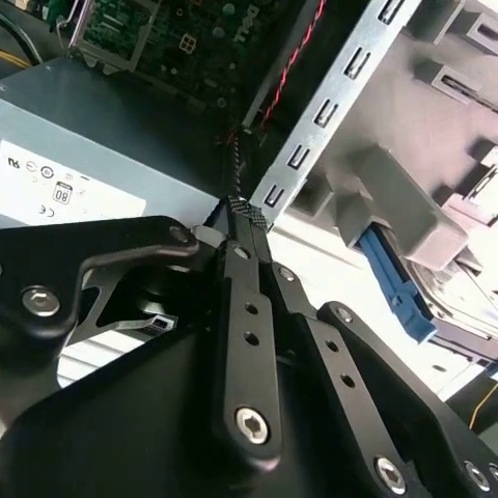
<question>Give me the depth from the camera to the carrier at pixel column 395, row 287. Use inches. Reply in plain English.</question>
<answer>The camera sees the carrier at pixel column 395, row 287 at a depth of 11.5 inches.</answer>
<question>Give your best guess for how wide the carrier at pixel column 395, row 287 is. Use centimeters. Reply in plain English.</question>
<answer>To grasp the carrier at pixel column 395, row 287, the gripper must open about 2.1 centimeters.</answer>
